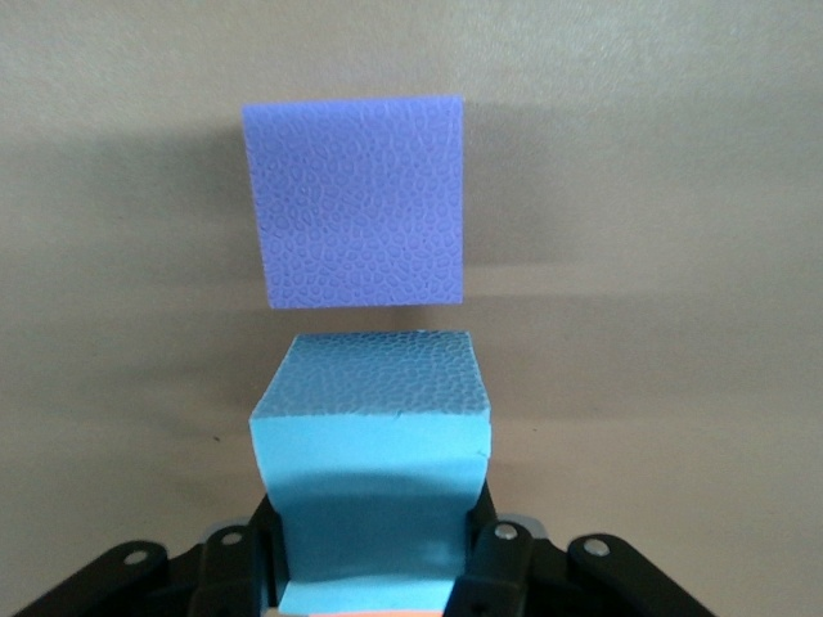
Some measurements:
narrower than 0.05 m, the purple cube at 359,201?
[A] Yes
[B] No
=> [B]
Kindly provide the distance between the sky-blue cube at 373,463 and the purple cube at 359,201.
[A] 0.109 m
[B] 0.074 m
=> [B]
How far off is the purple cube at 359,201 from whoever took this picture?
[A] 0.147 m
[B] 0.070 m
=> [A]
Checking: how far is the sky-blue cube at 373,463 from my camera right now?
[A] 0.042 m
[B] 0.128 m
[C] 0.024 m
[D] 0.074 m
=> [B]
